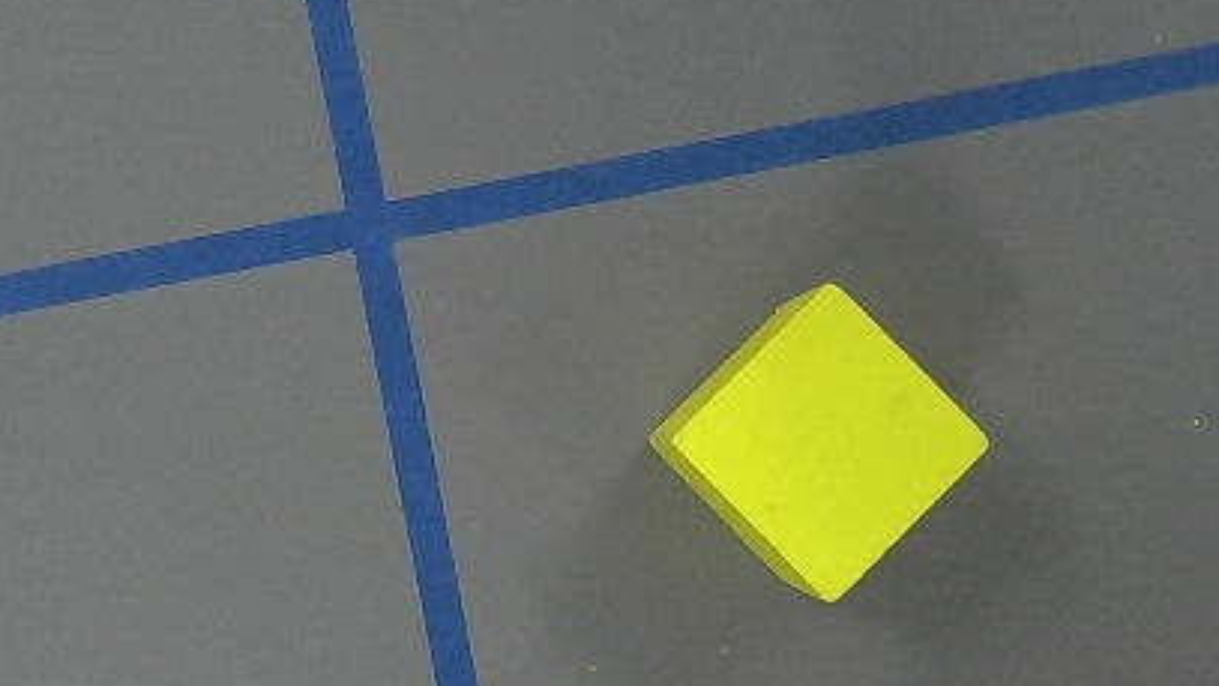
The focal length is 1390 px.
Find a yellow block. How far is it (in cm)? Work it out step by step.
Pixel: (822, 441)
Opposite edges: (735, 356), (908, 530)
Span in the image = √((908 − 735)² + (530 − 356)²) = 245 px
Physical span ≈ 5.2 cm
Distance = focal length × physical span ÷ span in the image = 1390 × 5.2 ÷ 245 = 29.5 cm
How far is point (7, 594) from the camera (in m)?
0.342
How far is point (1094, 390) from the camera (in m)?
0.345
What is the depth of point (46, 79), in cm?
34.1
